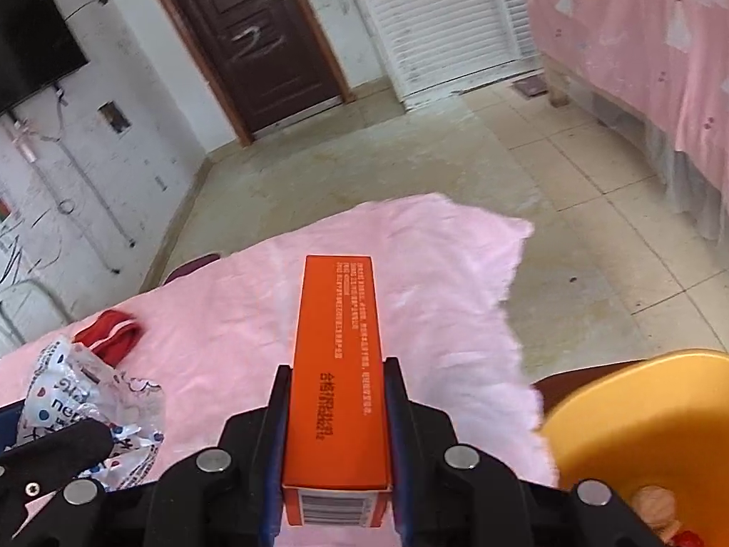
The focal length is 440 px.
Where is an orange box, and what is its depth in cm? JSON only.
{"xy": [334, 473], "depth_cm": 8.8}
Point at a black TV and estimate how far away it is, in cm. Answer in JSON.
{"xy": [2, 48], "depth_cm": 125.7}
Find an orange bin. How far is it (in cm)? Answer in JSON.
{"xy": [695, 424], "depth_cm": 26.3}
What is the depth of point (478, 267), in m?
0.270
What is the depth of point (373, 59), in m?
2.752
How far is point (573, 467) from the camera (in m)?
0.313
